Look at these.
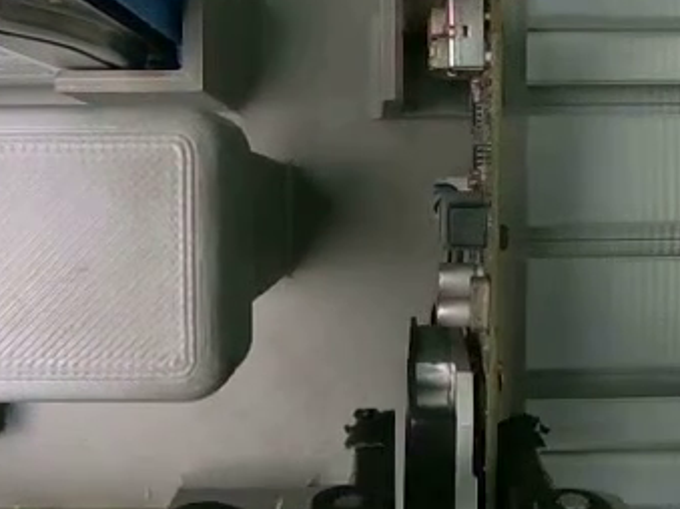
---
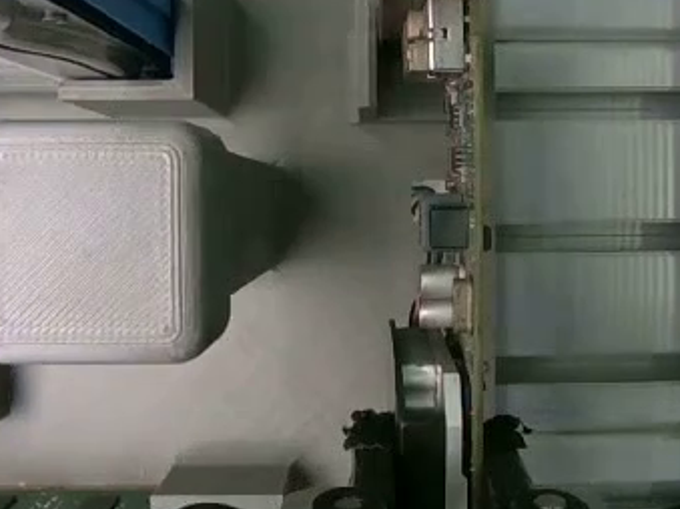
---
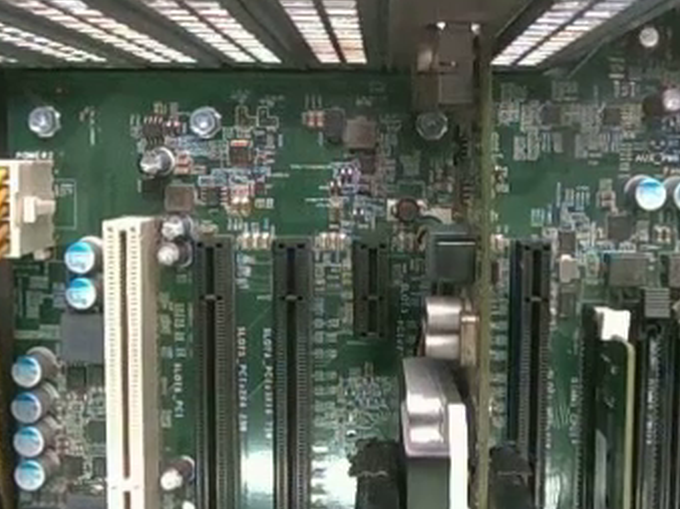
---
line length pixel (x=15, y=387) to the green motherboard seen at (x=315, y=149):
3.9 inches
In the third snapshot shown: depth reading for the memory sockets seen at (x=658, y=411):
8.1 inches
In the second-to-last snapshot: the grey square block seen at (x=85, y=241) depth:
3.6 inches
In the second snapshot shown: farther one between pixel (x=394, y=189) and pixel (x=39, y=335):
pixel (x=394, y=189)
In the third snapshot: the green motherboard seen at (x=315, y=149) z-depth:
8.1 inches
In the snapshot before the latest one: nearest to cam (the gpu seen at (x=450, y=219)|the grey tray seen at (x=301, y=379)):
the gpu
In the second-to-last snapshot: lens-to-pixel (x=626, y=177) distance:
9.0 inches
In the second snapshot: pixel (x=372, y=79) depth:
7.4 inches
